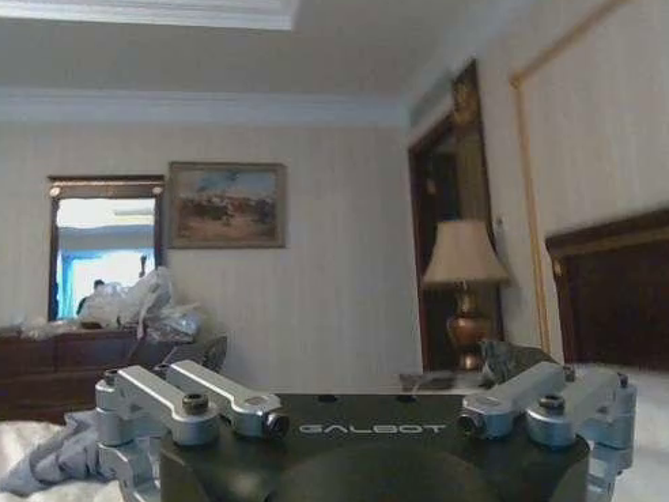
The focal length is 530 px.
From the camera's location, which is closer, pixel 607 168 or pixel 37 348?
pixel 607 168

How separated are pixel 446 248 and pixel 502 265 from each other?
0.35 meters

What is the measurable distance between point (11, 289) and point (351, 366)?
2.30m

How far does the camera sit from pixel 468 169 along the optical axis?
119.05 inches

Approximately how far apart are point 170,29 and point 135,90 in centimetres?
88.9

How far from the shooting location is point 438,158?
3.89 meters

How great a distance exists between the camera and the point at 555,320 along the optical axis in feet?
7.54

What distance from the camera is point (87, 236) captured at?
11.463ft

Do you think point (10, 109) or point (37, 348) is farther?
point (10, 109)

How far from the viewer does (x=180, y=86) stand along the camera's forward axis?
3600mm

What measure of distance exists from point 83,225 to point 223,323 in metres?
1.13

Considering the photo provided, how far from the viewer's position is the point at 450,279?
8.254 feet

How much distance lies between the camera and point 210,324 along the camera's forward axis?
3627 mm

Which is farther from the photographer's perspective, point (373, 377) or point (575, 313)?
point (373, 377)

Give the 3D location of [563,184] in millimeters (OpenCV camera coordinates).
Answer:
(956, -279, 2213)

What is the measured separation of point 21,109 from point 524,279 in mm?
3376

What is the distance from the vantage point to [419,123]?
149.05 inches

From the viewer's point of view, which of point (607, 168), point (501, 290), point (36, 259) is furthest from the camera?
point (36, 259)

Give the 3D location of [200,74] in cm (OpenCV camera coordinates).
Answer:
(-87.8, -116.2, 342.7)

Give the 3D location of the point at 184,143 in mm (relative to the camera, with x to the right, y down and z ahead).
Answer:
(-1065, -764, 3733)

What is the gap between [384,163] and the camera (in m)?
4.02

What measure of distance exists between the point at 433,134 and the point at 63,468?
3039mm

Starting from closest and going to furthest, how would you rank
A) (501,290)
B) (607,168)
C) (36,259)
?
(607,168), (501,290), (36,259)
